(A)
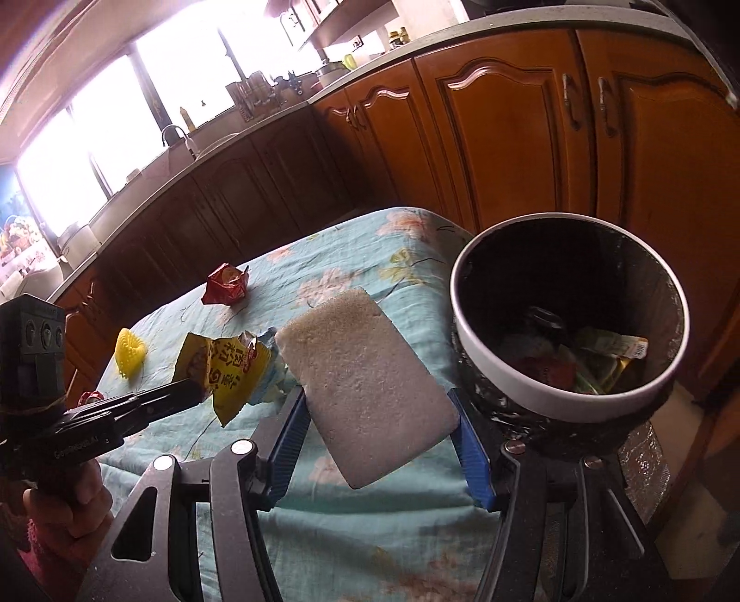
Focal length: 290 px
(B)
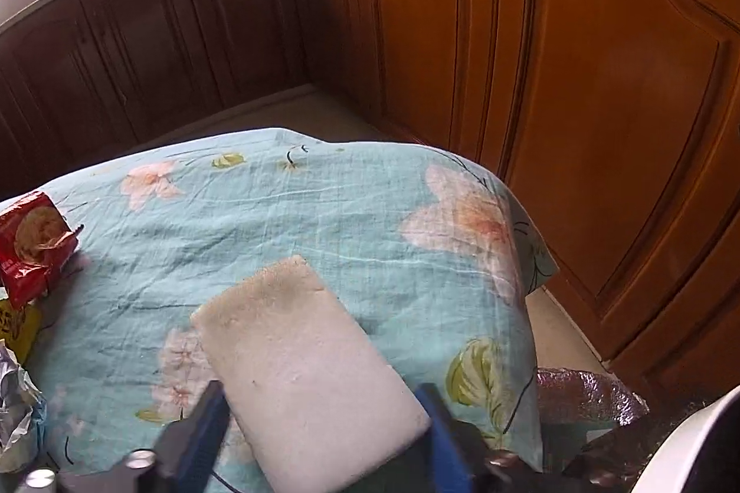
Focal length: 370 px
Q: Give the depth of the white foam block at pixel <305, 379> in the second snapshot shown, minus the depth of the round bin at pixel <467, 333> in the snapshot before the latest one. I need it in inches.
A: -2.6
